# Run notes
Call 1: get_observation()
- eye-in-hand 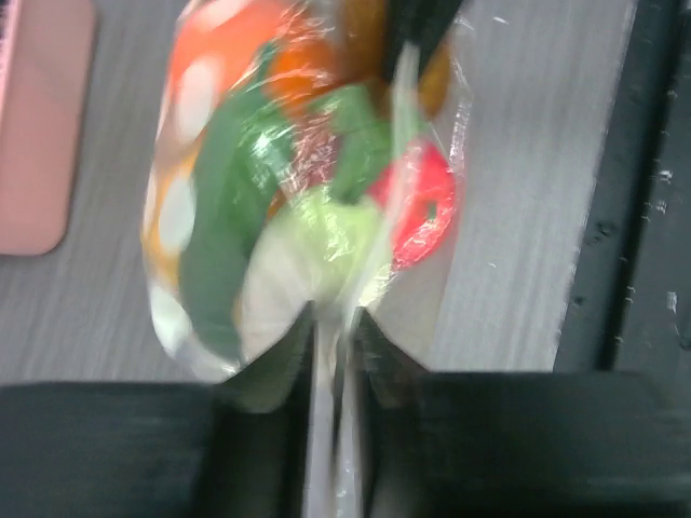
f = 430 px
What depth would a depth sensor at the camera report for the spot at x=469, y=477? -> Approximately 3.2 cm.
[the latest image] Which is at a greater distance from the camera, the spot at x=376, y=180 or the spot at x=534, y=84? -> The spot at x=534, y=84.
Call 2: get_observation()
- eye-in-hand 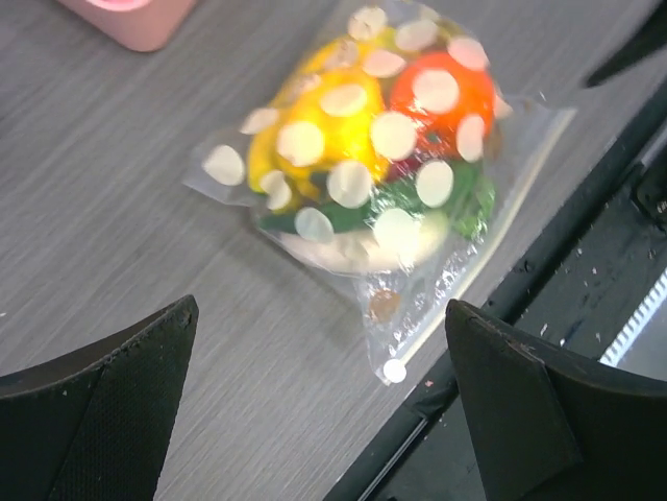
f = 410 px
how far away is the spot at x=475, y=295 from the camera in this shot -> Approximately 41.5 cm.
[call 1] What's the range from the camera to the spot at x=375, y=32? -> Approximately 14.9 cm.
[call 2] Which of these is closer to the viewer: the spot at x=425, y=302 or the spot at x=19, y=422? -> The spot at x=19, y=422.
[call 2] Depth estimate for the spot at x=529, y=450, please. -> Approximately 9.0 cm.
